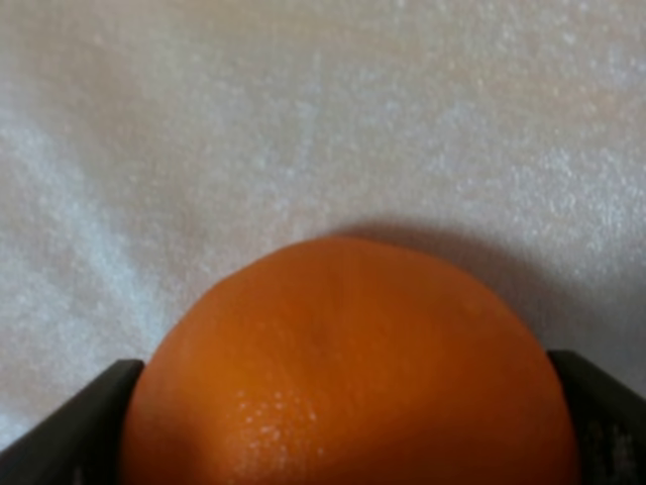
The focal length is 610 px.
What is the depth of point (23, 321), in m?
0.131
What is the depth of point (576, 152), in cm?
10.2
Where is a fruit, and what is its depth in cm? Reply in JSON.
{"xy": [343, 354], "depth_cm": 7.9}
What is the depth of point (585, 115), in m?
0.099
